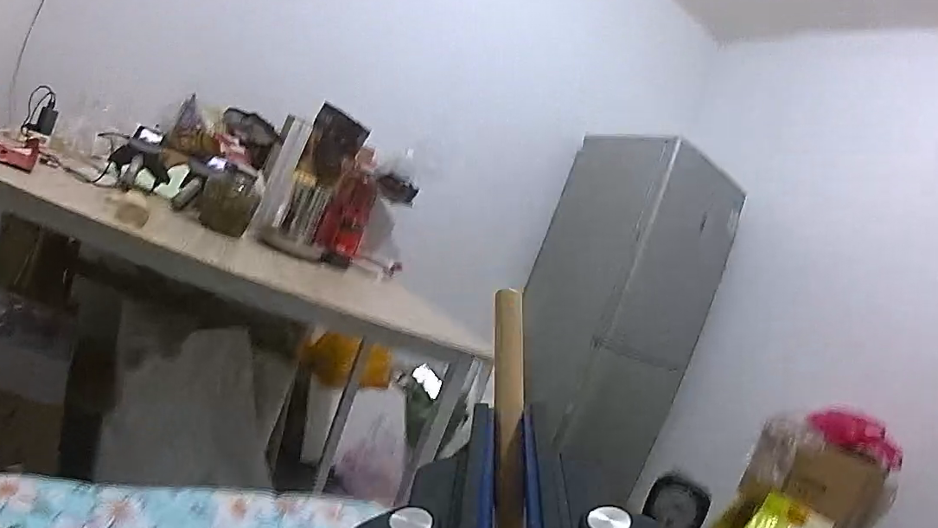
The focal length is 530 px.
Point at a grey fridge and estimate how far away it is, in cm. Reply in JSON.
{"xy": [642, 228], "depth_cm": 205.7}
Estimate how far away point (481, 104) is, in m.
2.263
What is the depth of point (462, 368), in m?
0.959
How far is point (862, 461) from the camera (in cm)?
142.3
